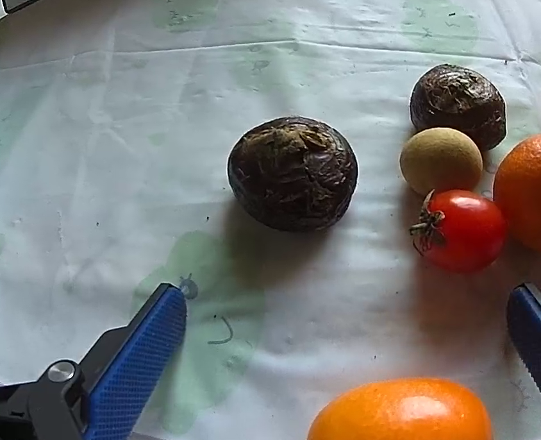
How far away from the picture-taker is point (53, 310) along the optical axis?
0.127 meters

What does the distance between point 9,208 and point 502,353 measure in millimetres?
200

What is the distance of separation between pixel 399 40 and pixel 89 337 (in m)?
0.191

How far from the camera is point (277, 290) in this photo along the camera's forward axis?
12.1 centimetres

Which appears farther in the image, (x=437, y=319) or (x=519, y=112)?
(x=519, y=112)

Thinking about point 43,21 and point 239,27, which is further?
point 43,21

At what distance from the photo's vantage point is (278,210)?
12.0 cm

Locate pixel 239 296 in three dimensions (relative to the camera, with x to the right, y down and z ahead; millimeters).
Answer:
(-10, 24, 122)

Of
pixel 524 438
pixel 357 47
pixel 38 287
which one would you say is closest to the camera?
pixel 524 438

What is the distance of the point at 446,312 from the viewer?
0.111m

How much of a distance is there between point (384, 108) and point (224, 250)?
0.088 metres

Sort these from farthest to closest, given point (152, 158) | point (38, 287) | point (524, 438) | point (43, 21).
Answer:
point (43, 21), point (152, 158), point (38, 287), point (524, 438)

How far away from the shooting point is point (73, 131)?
17.0 cm

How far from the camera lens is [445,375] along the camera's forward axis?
102mm

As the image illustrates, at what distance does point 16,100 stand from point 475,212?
0.240 meters

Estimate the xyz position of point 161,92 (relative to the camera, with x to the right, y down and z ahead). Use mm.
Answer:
(-53, -58, 175)

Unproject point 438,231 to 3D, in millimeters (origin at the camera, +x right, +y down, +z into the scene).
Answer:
(47, 4, 104)

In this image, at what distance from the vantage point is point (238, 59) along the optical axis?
7.12 inches

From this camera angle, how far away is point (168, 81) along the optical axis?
178 mm

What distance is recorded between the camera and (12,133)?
0.582 feet

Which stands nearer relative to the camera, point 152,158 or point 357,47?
point 152,158

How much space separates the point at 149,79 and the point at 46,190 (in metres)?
0.073

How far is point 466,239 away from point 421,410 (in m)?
0.052
